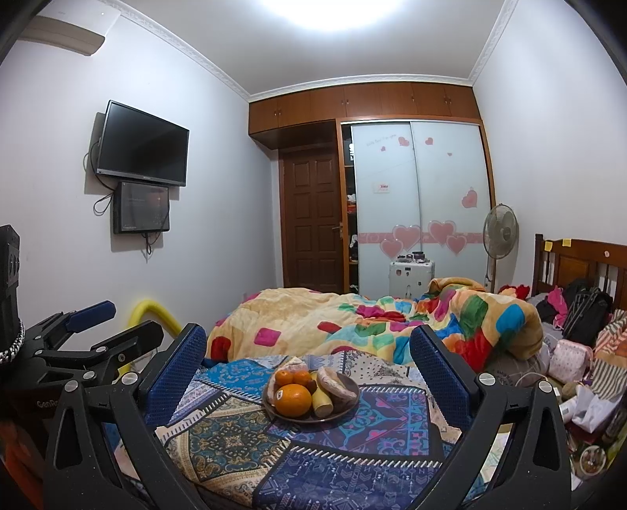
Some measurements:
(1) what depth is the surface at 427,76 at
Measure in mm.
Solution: 1866 millimeters.
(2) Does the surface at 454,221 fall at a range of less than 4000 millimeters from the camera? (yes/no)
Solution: yes
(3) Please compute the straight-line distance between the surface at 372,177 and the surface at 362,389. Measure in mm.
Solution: They're about 2117 millimeters apart.
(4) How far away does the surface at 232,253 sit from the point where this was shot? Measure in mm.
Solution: Depth: 2233 millimeters.
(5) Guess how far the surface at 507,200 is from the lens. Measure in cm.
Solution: Close to 162.2 centimeters.
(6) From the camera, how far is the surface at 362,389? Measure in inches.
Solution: About 18.1 inches.
